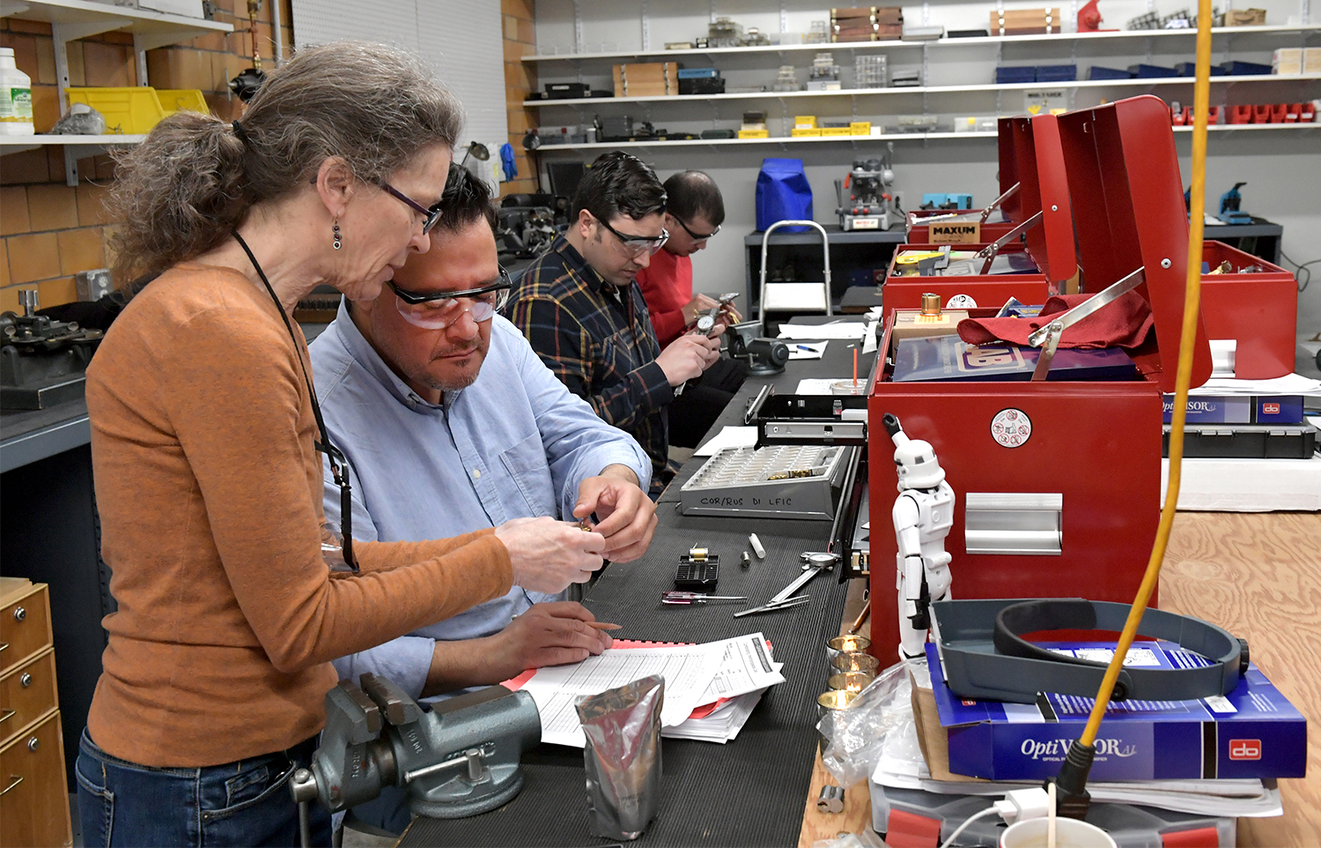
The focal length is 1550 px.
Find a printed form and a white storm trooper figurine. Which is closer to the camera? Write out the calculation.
Printed form: pixel (644, 662), depth ≈ 150.1 cm
White storm trooper figurine: pixel (918, 535), depth ≈ 135.5 cm
Compare the depths: 135.5 < 150.1
Closer to the camera: white storm trooper figurine
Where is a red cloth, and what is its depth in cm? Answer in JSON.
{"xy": [1081, 335], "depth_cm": 151.6}
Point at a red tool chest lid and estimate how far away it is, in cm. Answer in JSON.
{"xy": [1132, 219], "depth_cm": 148.1}
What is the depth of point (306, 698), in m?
1.37
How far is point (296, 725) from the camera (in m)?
1.36
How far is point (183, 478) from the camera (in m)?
1.26
